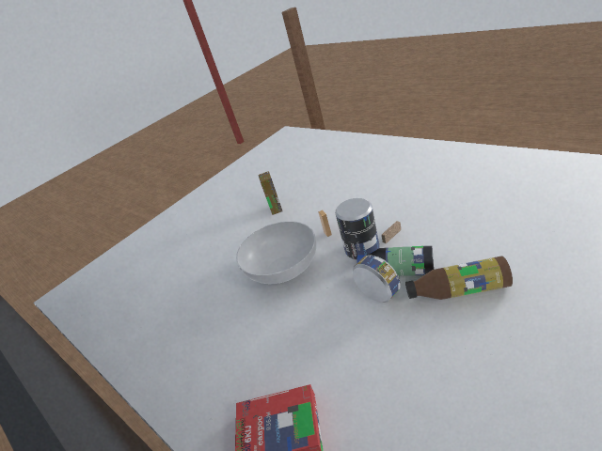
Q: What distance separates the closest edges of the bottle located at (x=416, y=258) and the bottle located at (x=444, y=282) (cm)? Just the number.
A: 0.8
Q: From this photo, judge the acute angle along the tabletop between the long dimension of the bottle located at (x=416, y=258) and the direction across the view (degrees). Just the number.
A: 13
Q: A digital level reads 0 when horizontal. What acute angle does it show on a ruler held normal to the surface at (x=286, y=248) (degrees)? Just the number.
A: 57
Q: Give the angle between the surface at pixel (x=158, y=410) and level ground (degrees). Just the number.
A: 0
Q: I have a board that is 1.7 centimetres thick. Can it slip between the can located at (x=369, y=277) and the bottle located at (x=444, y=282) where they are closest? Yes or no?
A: no
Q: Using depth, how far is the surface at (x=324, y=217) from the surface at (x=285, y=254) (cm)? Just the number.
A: 11.9
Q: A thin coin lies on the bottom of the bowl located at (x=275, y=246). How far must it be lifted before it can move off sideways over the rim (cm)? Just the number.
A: 6.1
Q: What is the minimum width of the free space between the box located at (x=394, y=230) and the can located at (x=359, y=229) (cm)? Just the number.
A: 0.8
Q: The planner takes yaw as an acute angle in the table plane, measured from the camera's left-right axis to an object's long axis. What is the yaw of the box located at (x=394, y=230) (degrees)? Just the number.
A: 42
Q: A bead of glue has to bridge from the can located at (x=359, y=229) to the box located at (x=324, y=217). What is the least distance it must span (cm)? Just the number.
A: 5.6
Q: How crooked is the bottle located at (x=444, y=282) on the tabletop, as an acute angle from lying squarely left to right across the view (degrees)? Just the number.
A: 1
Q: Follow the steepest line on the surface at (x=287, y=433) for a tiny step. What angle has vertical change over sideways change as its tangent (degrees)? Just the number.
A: 0
